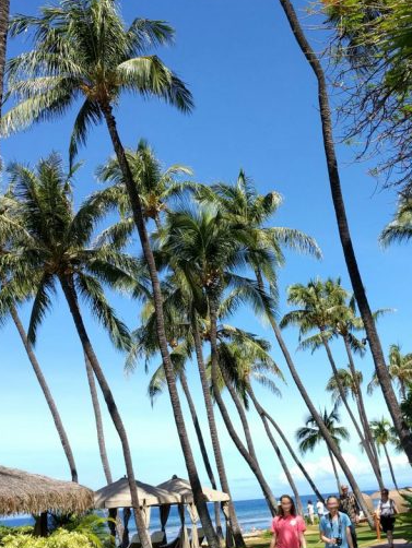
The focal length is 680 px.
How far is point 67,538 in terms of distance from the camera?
1547 cm

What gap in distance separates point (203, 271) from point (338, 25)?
62.4ft

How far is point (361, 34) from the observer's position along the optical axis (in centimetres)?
755

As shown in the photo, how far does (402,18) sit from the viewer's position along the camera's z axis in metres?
5.88

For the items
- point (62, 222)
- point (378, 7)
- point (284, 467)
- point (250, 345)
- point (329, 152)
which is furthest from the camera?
point (284, 467)

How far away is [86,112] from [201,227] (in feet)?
20.5

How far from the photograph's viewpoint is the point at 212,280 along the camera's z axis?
2679cm

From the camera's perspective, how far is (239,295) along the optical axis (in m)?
28.4

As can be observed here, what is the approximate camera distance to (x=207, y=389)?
25.1 m

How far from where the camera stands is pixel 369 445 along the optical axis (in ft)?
163

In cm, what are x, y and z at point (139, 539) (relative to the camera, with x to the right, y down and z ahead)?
(-252, 1022, 2592)

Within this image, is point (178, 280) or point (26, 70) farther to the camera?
point (178, 280)

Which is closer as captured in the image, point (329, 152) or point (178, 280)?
point (329, 152)

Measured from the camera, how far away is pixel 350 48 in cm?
747

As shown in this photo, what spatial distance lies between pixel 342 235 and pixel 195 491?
1045cm

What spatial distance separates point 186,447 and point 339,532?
489 inches

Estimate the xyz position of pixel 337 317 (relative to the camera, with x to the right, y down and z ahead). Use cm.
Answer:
(837, 277, 4270)

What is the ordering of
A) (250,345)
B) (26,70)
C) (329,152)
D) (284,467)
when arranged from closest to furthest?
(329,152) < (26,70) < (250,345) < (284,467)

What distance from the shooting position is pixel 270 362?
4123 cm

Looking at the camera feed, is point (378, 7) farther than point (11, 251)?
No

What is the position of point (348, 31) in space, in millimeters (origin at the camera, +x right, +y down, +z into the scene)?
(1585, -2676, 7609)

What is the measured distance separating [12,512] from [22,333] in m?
15.6

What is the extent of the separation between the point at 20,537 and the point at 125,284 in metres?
14.3
